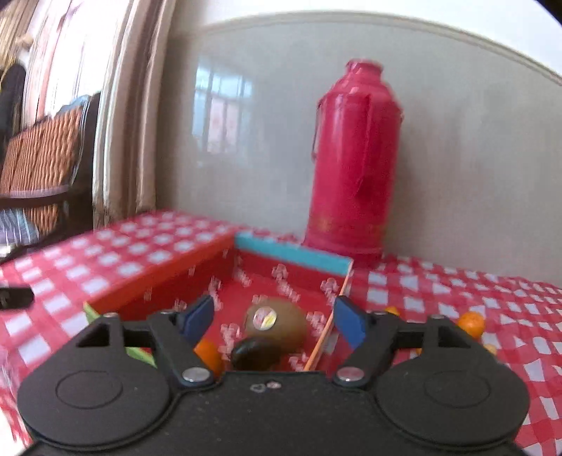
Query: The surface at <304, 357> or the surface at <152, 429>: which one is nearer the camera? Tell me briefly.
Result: The surface at <152, 429> is closer.
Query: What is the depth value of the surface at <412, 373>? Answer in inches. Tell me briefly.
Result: The depth is 2.1 inches.
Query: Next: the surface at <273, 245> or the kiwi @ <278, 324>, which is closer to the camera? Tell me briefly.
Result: Closer: the kiwi @ <278, 324>
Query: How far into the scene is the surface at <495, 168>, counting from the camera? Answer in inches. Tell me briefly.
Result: The depth is 15.7 inches.
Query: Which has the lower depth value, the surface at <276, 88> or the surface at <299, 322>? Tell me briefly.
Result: The nearer one is the surface at <299, 322>.
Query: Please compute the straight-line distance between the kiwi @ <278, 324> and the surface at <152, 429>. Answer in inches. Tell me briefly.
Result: approx 7.0 inches
